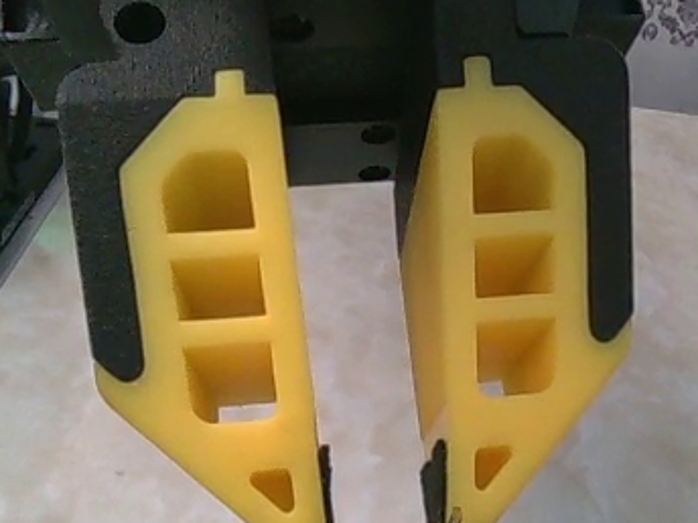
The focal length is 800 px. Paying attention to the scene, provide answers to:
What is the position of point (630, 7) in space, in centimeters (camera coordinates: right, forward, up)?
(4.7, 13.3, 4.3)

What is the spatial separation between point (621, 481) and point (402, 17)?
26.0 cm

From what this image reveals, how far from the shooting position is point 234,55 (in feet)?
0.339

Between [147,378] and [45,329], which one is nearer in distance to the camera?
[147,378]

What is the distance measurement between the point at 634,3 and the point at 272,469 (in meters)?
0.096

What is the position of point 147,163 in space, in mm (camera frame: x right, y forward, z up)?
(-24, 100, 12)

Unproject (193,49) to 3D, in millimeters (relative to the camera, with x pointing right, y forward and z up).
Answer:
(-19, 103, 26)

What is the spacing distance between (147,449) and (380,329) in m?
0.125

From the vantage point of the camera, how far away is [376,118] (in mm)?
145

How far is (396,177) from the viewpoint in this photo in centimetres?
15.9

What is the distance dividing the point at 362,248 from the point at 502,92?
0.338m

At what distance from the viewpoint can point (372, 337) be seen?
38.1 centimetres

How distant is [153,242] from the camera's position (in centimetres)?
10.0

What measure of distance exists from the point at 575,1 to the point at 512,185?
2.5cm

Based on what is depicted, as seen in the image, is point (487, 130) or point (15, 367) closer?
point (487, 130)

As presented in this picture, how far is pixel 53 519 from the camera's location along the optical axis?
0.287 metres

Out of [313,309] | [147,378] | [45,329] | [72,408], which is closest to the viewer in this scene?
[147,378]

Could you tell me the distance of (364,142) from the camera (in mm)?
149

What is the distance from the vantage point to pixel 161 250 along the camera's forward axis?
100 mm

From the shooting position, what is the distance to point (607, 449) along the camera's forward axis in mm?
334

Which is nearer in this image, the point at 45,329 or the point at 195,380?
the point at 195,380

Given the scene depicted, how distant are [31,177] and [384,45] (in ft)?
1.221

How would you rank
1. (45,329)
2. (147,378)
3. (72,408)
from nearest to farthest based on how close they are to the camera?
(147,378), (72,408), (45,329)
